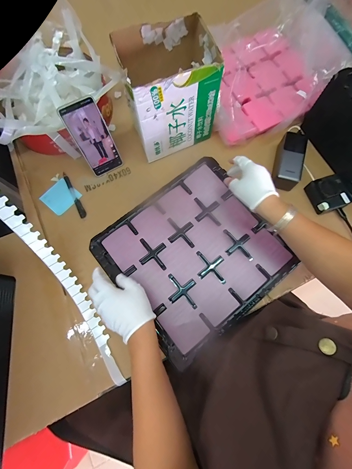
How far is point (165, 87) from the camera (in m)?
0.434
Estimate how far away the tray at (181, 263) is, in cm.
50.3
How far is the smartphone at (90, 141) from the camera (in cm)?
50.7
